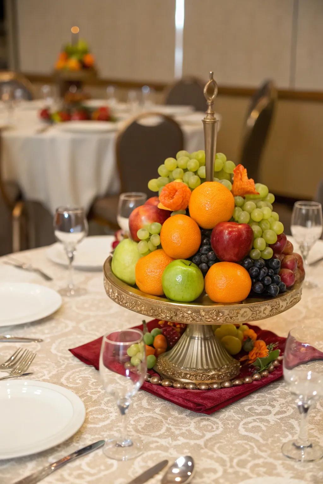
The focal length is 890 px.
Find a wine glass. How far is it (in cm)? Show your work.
Location: (122, 384)
Edges: (122, 330), (122, 459)
Span in the image = 459 - 330 = 129 px
Real span ≈ 18.8 cm
Depth = focal length · real span / span in the image = 890 · 18.8 / 129 = 129.7 cm
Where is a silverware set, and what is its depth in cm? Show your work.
Location: (26, 267)
Edges: (4, 260), (52, 278)
Span in the image = √((52 - 4)² + (278 - 260)²) = 51 px
Real span ≈ 12.0 cm
Depth = focal length · real span / span in the image = 890 · 12.0 / 51 = 209.4 cm
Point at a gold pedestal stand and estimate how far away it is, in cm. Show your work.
Location: (199, 331)
Edges: (106, 293), (294, 305)
Span in the image = √((294 - 106)² + (305 - 293)²) = 188 px
Real span ≈ 31.6 cm
Depth = focal length · real span / span in the image = 890 · 31.6 / 188 = 149.6 cm
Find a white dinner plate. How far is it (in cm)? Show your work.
Location: (84, 252)
Edges: (48, 258), (111, 249)
Span in the image = √((111 - 48)² + (258 - 249)²) = 64 px
Real span ≈ 15.6 cm
Depth = focal length · real span / span in the image = 890 · 15.6 / 64 = 216.9 cm
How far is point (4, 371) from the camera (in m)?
1.528
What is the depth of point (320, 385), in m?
1.282
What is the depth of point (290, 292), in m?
1.484
